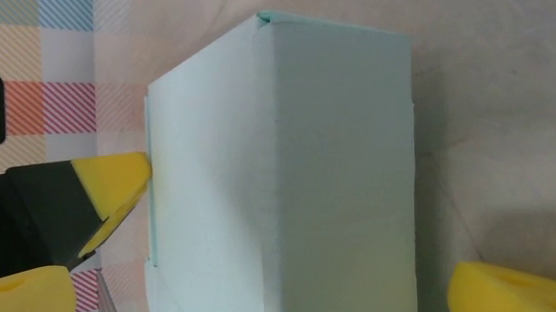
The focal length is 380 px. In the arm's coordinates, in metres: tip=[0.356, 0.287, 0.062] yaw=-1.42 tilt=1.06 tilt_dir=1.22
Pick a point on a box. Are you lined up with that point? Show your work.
Box: at (317, 198)
Where the gripper would land if lowered vertically: (259, 283)
Gap right in the picture ≈ 0.012 m
Gap up in the picture ≈ 0.021 m
Picture right, in the arm's axes = (cos(yaw), sin(yaw)) = (cos(-1.42), sin(-1.42)) = (0.150, -0.989)
Picture up, in the arm's axes = (-sin(yaw), cos(yaw)) = (0.989, 0.150)
Move = gap right × picture right + gap up × picture up = 0.012 × (0.150, -0.989) + 0.021 × (0.989, 0.150) = (0.023, -0.009) m
New position = tip + move = (0.356, 0.287) + (0.023, -0.009) = (0.379, 0.278) m
Distance to move = √(0.023² + (-0.009)²) = 0.025 m
Lined up (within 0.02 m)? 0.025 ≥ 0.02, so no
